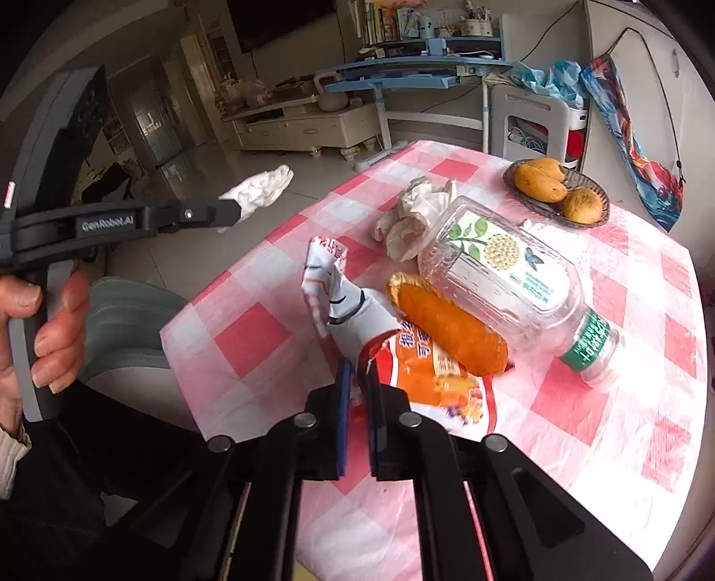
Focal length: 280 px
Can you estimate how wide the orange food scrap actually is? Roughly is fine.
Answer:
roughly 0.03 metres
Where along the depth axis is the orange snack wrapper, counting from the camera? Roughly is fine.
Answer:
0.14 metres or so.
what is distance of the orange food scrap to the camera
Roughly is fine.
Answer:
0.16 metres from the camera.
The orange food scrap seen at (452, 333) is how far from the orange snack wrapper seen at (428, 371)? Roughly is fine.
Answer:
Around 0.03 metres, point to point.
